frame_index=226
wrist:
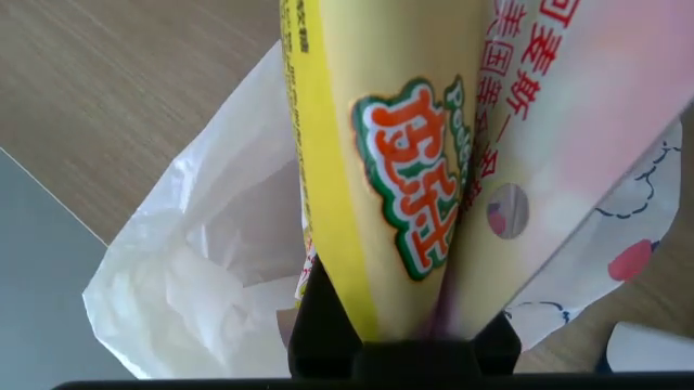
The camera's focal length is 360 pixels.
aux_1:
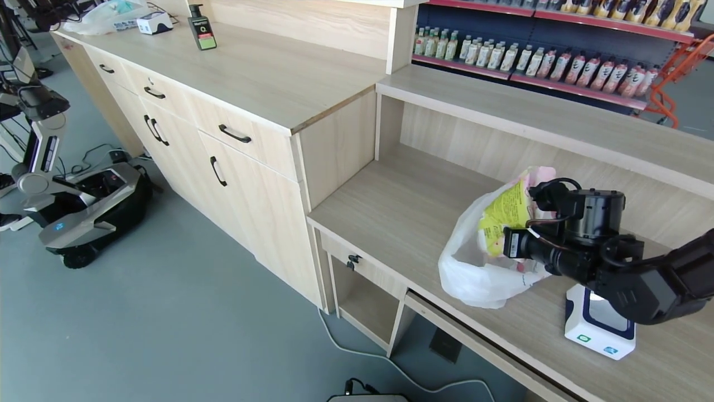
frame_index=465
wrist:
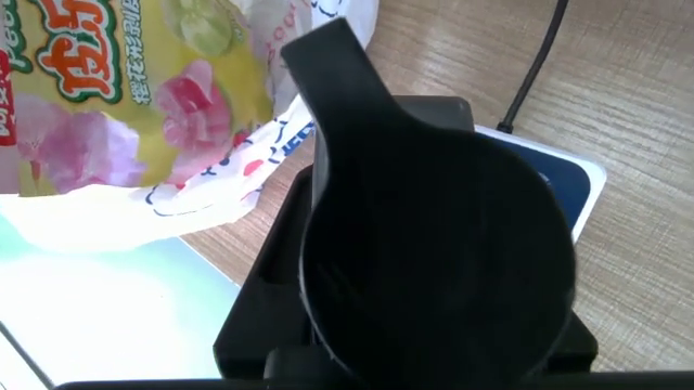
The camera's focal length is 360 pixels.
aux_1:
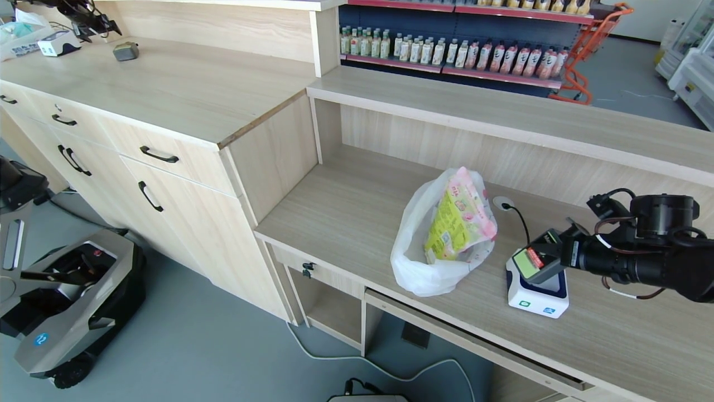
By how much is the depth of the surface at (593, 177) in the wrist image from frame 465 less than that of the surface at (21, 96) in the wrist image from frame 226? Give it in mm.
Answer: 138
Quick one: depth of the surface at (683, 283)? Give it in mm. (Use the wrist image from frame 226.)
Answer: 221
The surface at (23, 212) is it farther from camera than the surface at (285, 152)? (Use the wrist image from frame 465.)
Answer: Nope.
